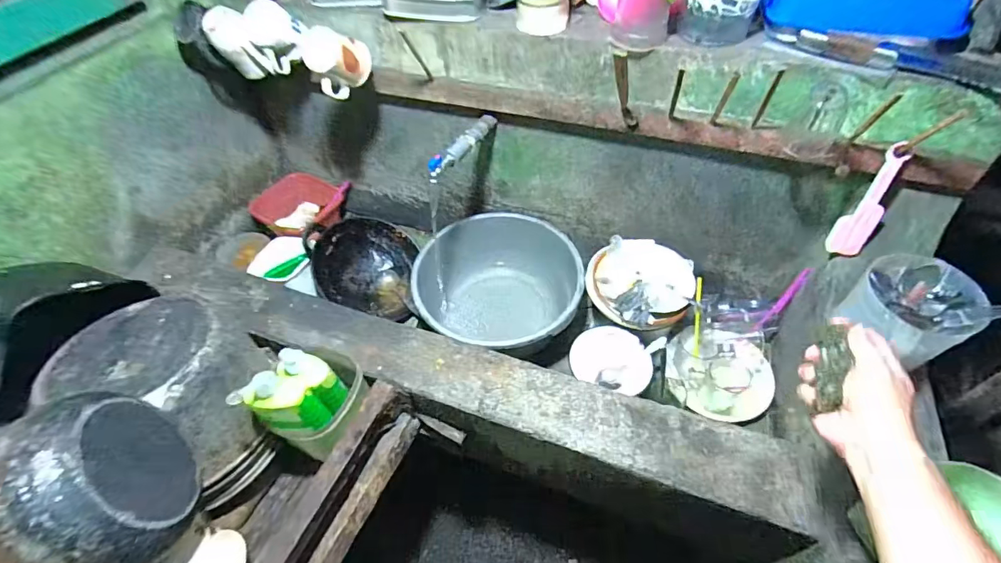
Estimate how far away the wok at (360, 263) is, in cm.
118.1
